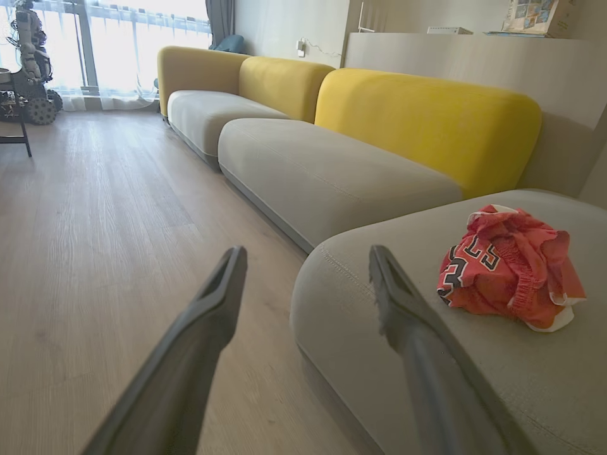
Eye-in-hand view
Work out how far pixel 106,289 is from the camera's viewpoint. Around 3.0 ft.
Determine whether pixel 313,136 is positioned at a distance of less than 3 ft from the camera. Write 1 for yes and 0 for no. 0
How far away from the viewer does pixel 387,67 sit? Around 5.7 ft.
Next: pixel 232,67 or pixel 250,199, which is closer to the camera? Pixel 250,199.
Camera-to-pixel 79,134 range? Around 7.4 ft.
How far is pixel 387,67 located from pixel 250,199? Around 3.7 ft.
